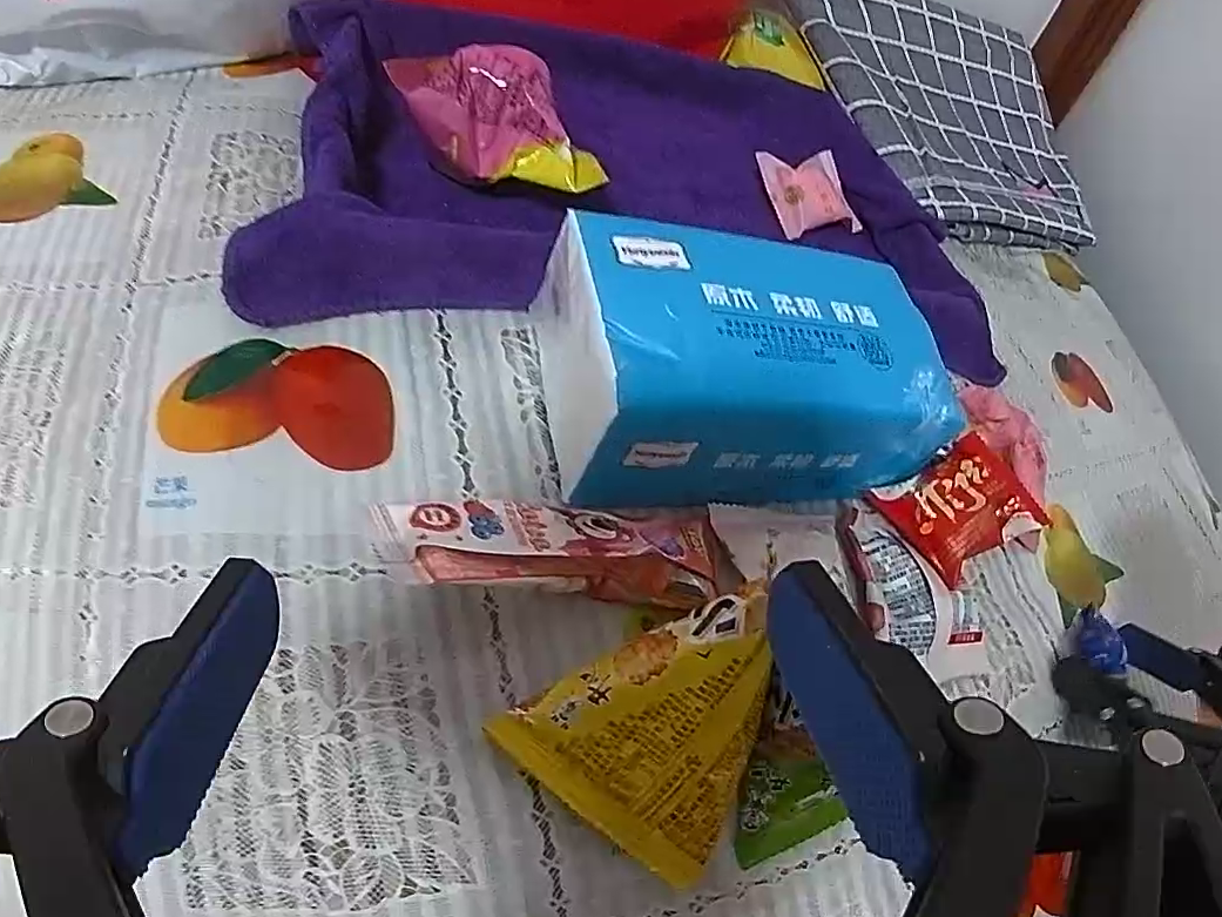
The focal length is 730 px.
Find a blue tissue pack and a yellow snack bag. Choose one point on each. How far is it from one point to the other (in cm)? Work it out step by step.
Blue tissue pack: at (709, 369), depth: about 21.8 cm
Yellow snack bag: at (643, 740), depth: about 16.7 cm
Offset across the image: about 9.9 cm
Depth offset = 21.8 - 16.7 = 5.1 cm
Distance = sqrt(offset across the image^2 + depth offset^2) = sqrt(9.9^2 + 5.1^2) = 11.1 cm
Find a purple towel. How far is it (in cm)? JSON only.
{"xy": [376, 231], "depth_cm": 25.2}
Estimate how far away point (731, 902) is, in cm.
16.6
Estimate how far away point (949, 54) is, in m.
0.513
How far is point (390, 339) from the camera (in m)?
0.269
